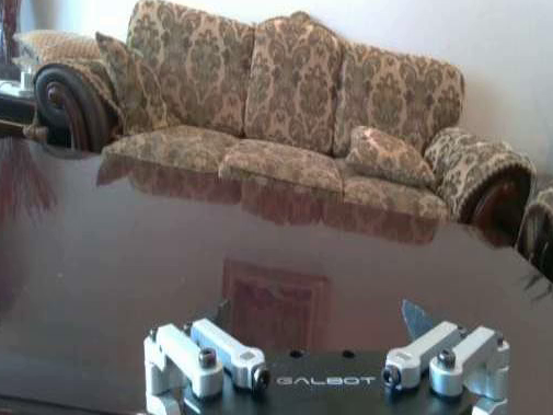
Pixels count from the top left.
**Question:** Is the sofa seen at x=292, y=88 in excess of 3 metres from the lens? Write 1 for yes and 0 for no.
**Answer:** 0

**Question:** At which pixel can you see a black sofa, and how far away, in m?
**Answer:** I don't see the black sofa anywhere in the frame.

